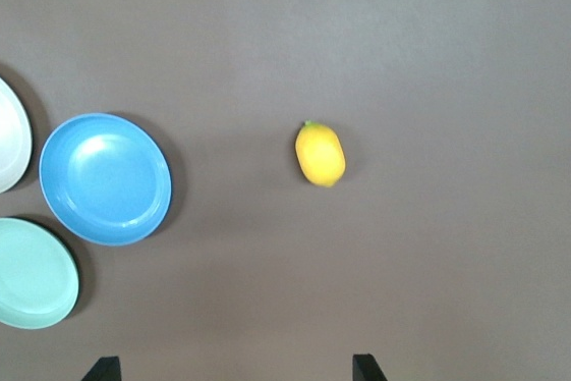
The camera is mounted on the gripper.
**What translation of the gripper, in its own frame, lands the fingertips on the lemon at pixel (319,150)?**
Right: 83 millimetres; up: 105 millimetres; forward: 346 millimetres

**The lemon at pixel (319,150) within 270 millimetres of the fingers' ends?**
No

